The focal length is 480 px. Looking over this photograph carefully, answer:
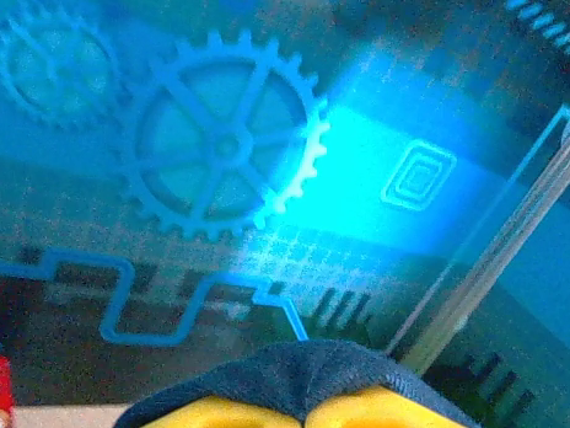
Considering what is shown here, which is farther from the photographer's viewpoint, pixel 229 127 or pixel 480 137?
pixel 480 137

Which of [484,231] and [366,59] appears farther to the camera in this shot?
[484,231]

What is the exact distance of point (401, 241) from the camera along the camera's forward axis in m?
0.837

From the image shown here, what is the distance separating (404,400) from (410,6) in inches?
23.97

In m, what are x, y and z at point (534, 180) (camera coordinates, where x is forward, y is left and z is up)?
(0.873, -0.465, 0.063)

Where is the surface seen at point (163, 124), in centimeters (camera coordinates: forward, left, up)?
(56.7, 14.2, 10.5)

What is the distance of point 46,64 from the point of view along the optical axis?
487 millimetres

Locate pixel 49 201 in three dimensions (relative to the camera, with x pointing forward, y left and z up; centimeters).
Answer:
(56.8, 27.7, 1.5)

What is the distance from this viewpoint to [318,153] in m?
0.669

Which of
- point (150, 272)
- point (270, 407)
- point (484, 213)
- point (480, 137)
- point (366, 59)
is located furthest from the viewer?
point (484, 213)

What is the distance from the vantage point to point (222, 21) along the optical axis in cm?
52.5

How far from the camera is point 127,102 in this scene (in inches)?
21.19

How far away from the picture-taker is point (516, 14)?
0.653 metres

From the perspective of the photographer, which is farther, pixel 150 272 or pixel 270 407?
pixel 150 272

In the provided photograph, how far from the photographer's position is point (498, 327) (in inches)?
35.97

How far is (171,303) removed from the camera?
0.723 meters

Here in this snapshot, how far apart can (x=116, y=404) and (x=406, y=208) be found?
58.2cm

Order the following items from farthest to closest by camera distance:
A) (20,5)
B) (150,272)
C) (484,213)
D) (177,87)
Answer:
(484,213) → (150,272) → (177,87) → (20,5)

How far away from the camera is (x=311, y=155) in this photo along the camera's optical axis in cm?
66.7

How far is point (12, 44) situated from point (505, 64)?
0.636m

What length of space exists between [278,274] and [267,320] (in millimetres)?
100

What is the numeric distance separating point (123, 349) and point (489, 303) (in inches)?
27.01

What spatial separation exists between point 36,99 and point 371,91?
0.405 metres
